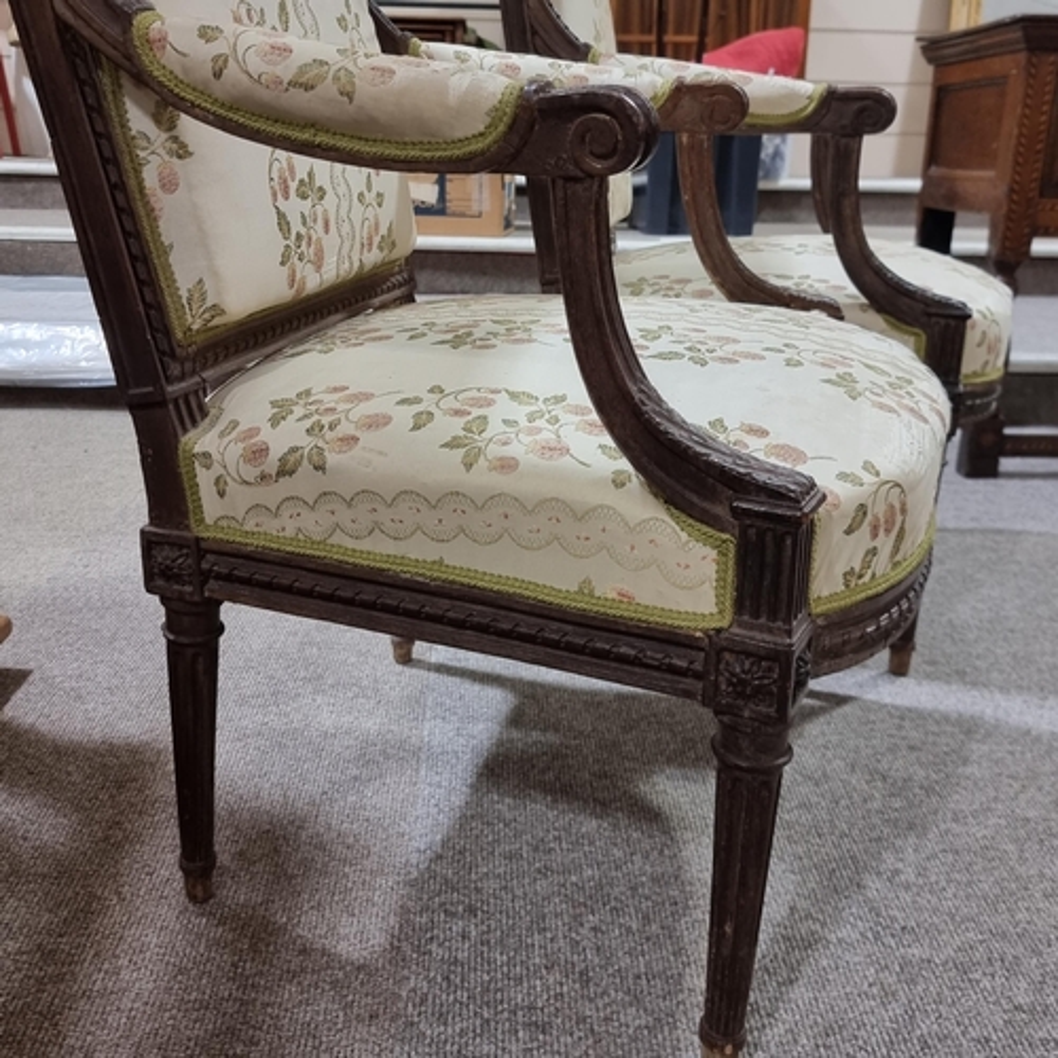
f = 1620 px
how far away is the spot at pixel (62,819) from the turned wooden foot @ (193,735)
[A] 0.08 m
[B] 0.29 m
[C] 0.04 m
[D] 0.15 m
[B]
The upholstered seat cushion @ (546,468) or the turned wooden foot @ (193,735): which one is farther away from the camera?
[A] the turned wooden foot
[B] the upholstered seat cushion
[A]
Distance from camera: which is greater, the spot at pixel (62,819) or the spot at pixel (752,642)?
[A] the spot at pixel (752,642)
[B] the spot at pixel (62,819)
[B]
